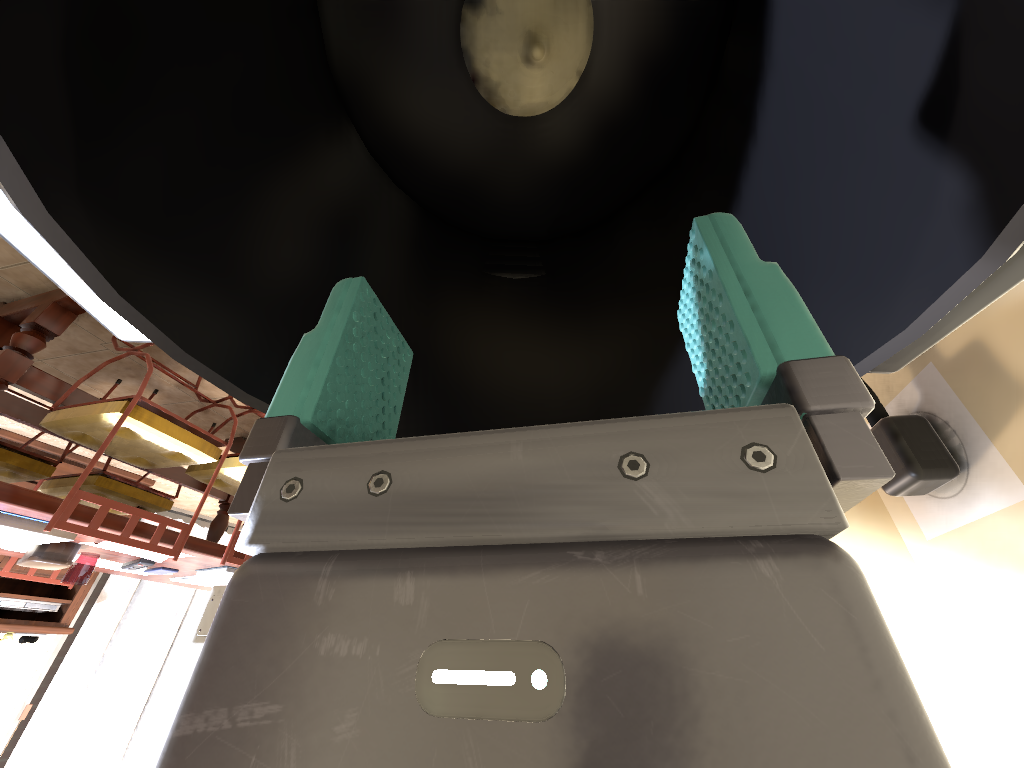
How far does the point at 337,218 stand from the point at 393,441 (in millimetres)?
234

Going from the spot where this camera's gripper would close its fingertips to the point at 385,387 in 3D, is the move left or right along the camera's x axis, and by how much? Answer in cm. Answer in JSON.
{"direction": "left", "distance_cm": 4.6}

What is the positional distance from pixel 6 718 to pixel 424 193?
4.402 meters

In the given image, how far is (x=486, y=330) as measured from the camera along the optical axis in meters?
0.300

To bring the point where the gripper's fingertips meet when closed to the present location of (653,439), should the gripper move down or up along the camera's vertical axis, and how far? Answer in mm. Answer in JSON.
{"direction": "down", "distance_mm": 37}

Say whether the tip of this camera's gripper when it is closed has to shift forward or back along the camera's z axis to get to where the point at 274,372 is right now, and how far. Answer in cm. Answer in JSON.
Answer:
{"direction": "forward", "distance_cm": 6.3}

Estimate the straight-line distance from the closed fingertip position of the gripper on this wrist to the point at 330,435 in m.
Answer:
0.071

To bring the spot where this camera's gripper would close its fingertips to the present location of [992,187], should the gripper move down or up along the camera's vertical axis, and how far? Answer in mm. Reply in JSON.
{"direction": "up", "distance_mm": 24}

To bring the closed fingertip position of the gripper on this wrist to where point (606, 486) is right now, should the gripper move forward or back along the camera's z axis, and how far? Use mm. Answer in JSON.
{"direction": "back", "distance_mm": 67}

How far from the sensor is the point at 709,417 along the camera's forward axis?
0.064 m

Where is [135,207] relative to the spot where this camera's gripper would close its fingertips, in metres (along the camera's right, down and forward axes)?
(-0.131, -0.031, 0.005)

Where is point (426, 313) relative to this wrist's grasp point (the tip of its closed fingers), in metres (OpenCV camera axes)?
(-0.067, -0.023, 0.159)

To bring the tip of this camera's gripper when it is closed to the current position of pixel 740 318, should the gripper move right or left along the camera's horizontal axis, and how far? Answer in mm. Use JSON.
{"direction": "right", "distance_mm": 42}

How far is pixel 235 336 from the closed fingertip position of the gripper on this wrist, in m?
0.136

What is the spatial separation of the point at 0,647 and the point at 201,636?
3.596 meters

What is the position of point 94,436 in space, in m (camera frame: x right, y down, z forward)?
(-1.354, 0.170, 1.290)

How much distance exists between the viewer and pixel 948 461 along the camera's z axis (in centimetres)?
21.4

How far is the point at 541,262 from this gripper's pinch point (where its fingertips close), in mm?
231

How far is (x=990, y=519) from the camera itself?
0.201m

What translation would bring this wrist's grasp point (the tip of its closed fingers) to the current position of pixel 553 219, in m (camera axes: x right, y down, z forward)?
(0.031, -0.115, 0.217)
